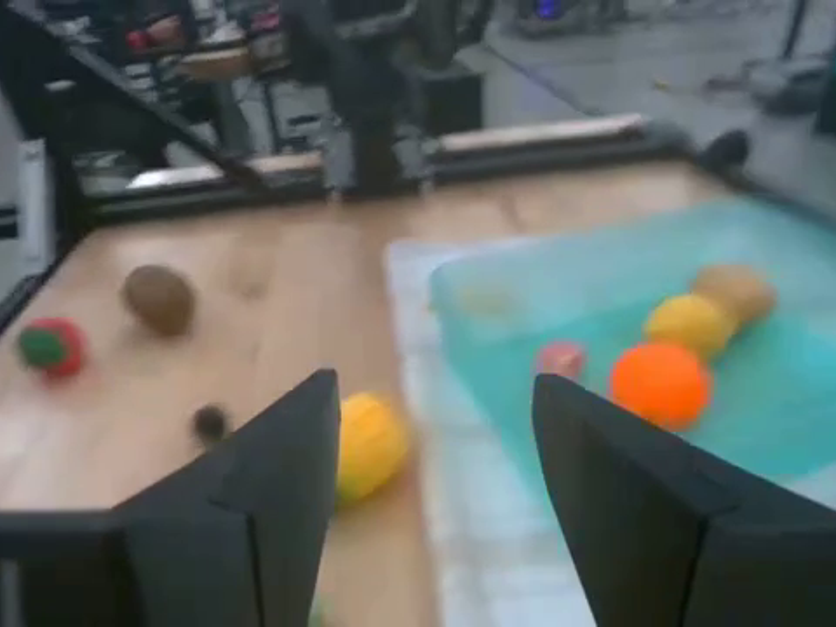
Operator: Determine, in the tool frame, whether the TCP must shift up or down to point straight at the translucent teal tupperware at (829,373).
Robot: down
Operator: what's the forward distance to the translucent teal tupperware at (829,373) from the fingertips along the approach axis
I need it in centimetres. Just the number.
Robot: 22.3
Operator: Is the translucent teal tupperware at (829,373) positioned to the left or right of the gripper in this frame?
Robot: right
